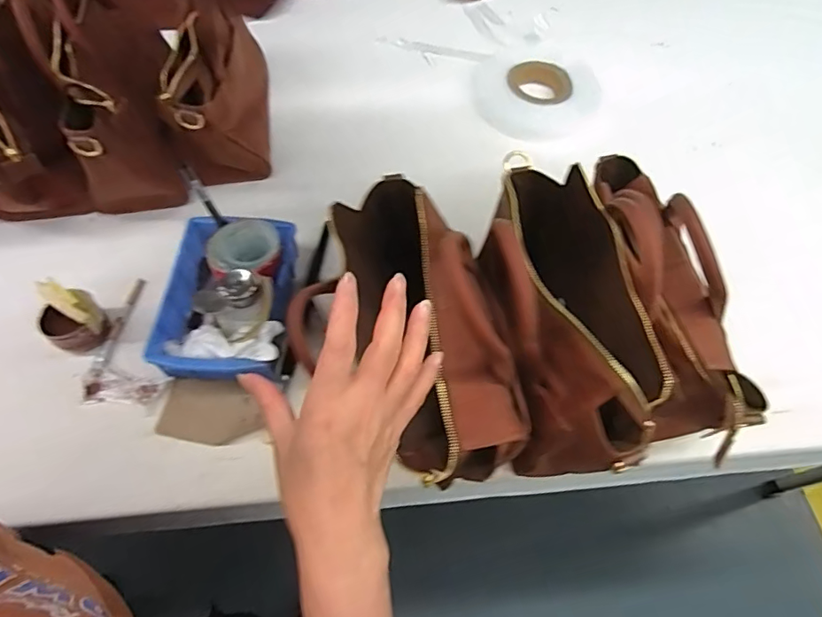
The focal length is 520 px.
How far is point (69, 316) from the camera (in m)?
0.554
